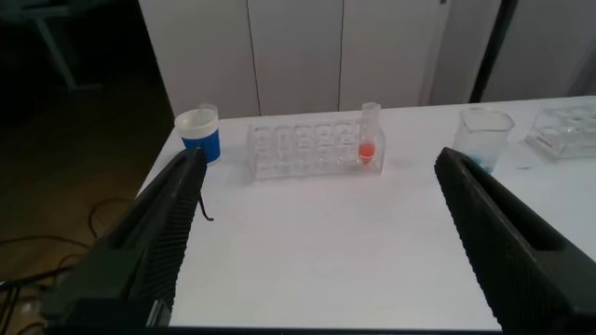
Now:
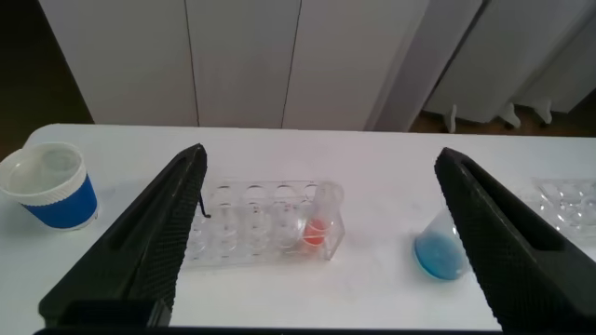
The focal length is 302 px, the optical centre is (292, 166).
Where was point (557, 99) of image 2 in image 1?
out of view
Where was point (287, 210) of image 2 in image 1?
[344, 135]
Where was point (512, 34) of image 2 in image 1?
[545, 42]
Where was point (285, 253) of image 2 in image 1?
[347, 170]
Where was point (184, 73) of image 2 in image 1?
[253, 113]
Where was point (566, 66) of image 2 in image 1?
out of view
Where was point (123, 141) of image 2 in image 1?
[228, 125]
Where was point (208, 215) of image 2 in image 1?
[292, 139]
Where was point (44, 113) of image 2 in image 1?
[146, 164]
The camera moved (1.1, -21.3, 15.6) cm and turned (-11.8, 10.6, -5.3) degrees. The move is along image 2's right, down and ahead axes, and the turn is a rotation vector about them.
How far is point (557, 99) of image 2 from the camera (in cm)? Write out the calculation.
Match in image 1: out of view, so can't triangulate
Estimated depth: about 195.4 cm
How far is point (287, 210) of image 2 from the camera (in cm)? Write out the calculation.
Match in image 1: (344, 135)
Lens distortion: small
Without the rotation = (344, 135) rotated by (11.8, -10.6, 5.3) degrees = (294, 73)
Parallax in y = 73 - 210 = -137 px
Pixels from centre = 73 - 166 = -93 px
Depth = (focal length * move down - pixels from centre * move ahead) / parallax = (302 * (-21.3) - (-93) * 15.6) / (-137) = (-6432.6 - (-1450.8)) / (-137) = -4981.8 / (-137) = 36.4 cm
